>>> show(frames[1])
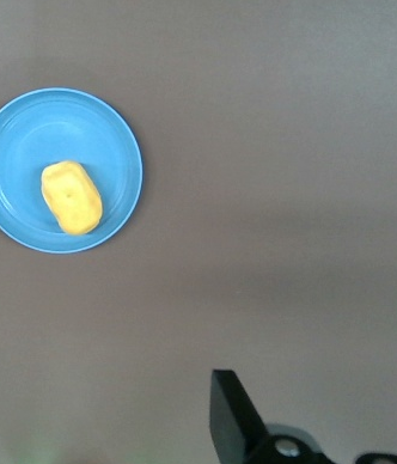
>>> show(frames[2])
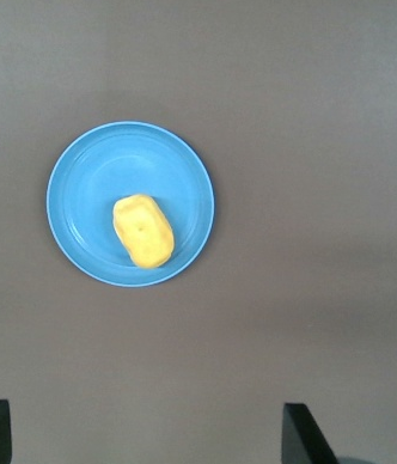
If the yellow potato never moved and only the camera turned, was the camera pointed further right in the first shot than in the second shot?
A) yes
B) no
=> A
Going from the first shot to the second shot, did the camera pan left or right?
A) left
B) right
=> A
